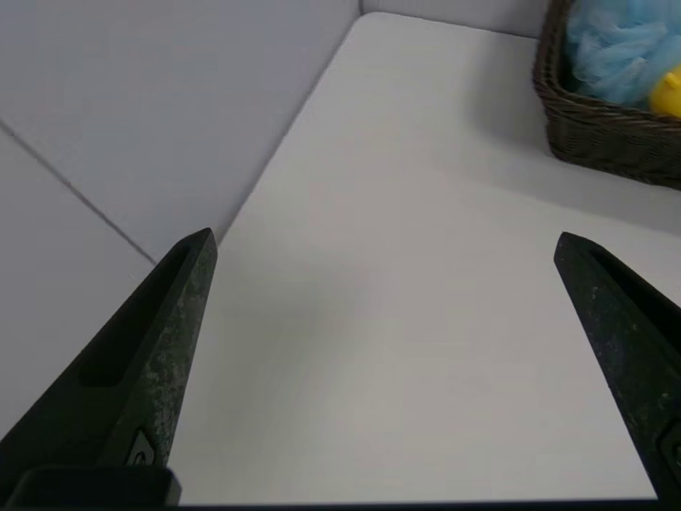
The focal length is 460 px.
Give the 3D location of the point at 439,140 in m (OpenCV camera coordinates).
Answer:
(0.099, -0.114, 0.454)

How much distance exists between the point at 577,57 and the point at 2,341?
17.62 inches

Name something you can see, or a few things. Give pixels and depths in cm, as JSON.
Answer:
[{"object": "wall", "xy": [77, 128], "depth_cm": 26.1}]

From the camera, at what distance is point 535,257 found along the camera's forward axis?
38.2 cm

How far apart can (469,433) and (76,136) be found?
31.8 cm

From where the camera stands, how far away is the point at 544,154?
43.0cm

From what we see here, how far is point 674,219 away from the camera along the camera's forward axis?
1.248ft

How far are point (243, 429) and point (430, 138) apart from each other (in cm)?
31.8

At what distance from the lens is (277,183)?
1.495 ft

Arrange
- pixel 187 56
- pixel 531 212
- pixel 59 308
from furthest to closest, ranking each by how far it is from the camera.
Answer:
pixel 531 212 > pixel 187 56 > pixel 59 308

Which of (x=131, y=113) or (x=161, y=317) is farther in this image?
(x=131, y=113)

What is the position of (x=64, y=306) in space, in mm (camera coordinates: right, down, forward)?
(-173, 32, 289)

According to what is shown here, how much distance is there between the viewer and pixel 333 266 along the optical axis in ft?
1.326

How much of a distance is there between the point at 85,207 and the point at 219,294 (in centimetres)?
14.9

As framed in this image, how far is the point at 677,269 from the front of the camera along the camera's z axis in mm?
360

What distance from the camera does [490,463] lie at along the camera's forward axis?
314mm

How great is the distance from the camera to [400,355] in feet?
1.177

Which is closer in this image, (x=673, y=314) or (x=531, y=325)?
(x=673, y=314)
